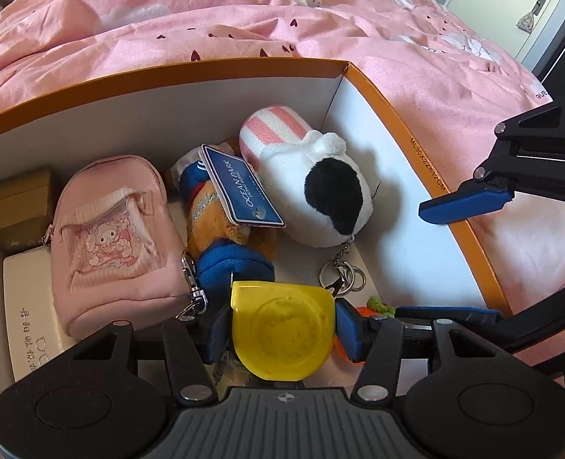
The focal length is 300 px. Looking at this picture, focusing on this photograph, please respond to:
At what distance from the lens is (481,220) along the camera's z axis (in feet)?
0.62

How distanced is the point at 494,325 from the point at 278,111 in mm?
187

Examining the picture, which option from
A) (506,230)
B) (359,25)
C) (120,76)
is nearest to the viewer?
(120,76)

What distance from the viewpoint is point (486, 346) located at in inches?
2.74

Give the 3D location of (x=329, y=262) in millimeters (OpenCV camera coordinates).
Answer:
(38, 27, 243)

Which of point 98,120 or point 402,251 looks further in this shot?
point 402,251

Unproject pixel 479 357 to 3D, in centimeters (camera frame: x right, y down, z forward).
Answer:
(5.9, 3.8, 7.0)

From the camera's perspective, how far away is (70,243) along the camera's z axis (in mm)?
149

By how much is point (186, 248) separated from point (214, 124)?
10.2cm

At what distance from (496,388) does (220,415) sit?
0.06 meters

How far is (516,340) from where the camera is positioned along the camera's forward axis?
0.248 ft

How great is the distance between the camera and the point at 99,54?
0.27 m

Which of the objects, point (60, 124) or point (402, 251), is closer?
point (60, 124)

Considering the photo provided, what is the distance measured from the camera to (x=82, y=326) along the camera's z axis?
132mm

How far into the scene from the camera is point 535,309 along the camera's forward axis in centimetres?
7.3

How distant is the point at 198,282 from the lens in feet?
0.52

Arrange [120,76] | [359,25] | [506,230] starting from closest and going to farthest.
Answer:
[120,76] < [506,230] < [359,25]

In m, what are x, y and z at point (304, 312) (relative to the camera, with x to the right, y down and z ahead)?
(0.010, 0.038, 0.133)

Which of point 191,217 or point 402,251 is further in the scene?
point 402,251

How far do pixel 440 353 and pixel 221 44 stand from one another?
0.33 meters

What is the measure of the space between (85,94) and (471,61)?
0.57 metres

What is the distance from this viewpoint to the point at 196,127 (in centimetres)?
20.9

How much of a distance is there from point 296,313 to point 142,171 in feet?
0.45
